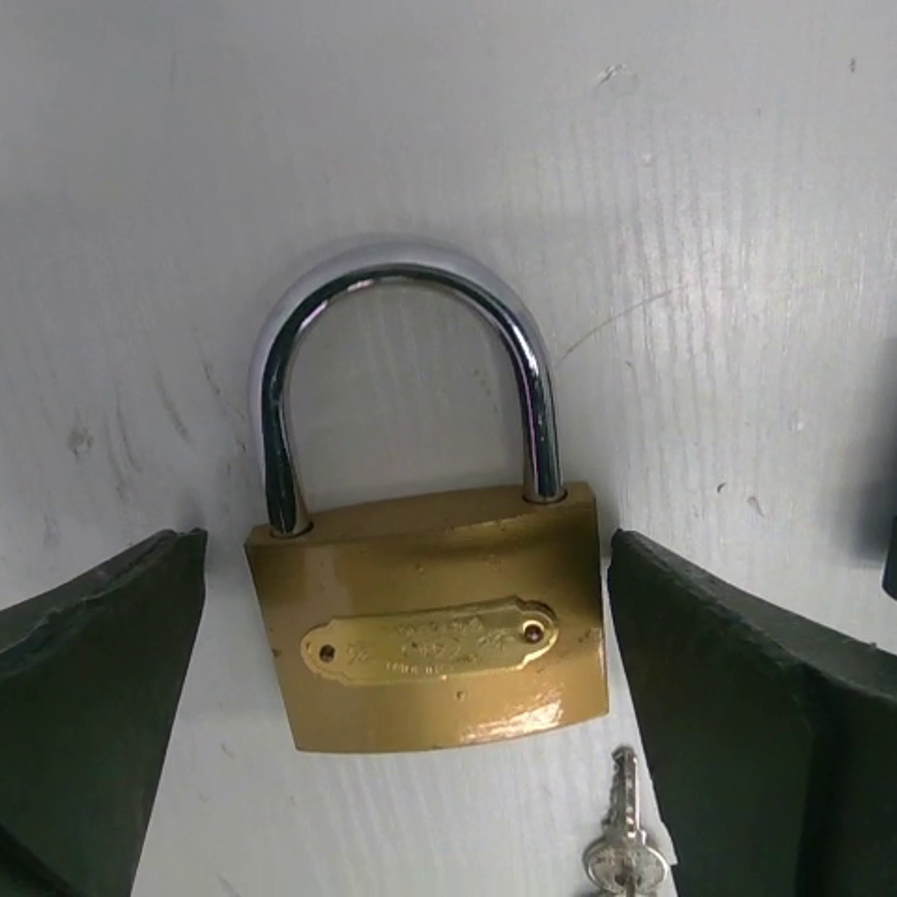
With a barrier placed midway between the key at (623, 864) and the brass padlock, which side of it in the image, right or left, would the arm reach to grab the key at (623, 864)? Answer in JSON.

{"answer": "right"}

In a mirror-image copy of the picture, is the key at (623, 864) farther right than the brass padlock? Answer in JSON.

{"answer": "no"}

